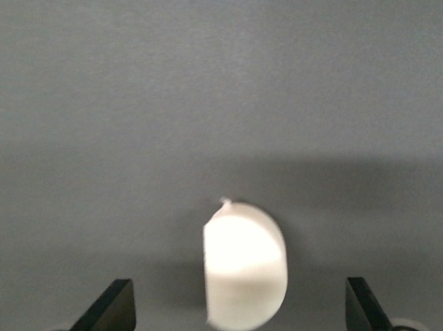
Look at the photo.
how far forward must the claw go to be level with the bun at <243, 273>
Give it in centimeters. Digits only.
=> 2.1
